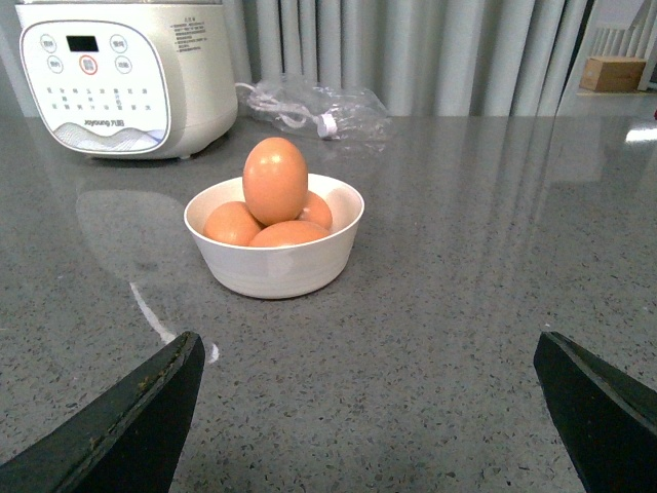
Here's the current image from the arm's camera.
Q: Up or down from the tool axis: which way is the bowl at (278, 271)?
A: down
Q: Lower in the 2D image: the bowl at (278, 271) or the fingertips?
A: The fingertips
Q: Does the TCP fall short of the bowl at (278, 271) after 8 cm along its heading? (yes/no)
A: Yes
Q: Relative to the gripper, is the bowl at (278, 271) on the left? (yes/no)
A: Yes
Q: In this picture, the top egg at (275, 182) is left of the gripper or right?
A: left
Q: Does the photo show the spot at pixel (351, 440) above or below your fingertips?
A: Below
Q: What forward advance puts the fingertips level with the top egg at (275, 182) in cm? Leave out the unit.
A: 16.2
